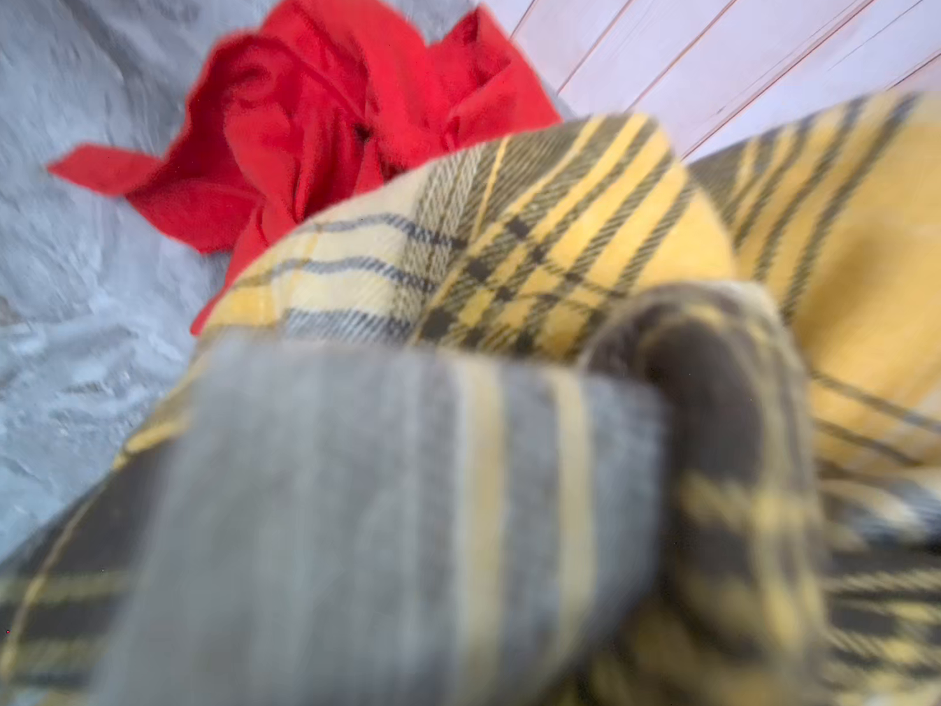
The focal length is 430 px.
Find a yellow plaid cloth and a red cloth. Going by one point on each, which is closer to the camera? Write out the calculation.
Yellow plaid cloth: pixel (860, 201), depth ≈ 7.0 cm
Red cloth: pixel (325, 103), depth ≈ 19.6 cm
Comparison: 7.0 < 19.6
Answer: yellow plaid cloth
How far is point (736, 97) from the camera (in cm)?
41.2
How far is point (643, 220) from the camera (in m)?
0.07
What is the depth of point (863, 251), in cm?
6.8
